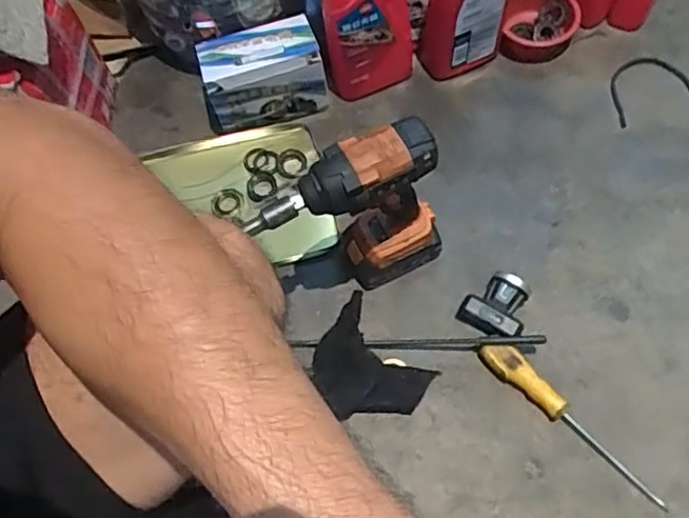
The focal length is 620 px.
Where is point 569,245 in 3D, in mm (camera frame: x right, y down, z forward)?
(292, -17, 804)

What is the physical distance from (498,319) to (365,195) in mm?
244

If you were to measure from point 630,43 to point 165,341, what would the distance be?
92.1 centimetres

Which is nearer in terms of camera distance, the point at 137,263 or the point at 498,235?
the point at 137,263

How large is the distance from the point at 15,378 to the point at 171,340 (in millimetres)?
137

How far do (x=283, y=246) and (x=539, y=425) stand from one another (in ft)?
1.25

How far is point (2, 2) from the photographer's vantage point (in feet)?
2.25

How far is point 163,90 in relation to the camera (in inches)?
36.39

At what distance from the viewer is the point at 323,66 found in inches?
34.06

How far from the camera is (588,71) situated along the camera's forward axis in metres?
0.91

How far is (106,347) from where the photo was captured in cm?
24.8

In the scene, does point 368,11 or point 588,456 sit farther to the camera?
point 368,11

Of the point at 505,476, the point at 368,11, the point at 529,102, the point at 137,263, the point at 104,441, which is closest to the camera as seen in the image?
the point at 137,263

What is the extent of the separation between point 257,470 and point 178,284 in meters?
0.08

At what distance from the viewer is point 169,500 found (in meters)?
0.38

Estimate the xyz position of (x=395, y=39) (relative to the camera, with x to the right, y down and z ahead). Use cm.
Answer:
(7.0, -30.2, 85.4)

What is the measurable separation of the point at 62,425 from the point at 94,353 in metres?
0.10

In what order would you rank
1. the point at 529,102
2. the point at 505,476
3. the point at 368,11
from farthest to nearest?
1. the point at 529,102
2. the point at 368,11
3. the point at 505,476

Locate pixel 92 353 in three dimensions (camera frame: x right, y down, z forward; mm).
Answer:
(-102, 38, 254)

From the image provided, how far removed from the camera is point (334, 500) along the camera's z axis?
0.23m

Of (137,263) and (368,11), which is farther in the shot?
(368,11)

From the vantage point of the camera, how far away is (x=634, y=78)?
909 millimetres

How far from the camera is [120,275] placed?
0.794ft
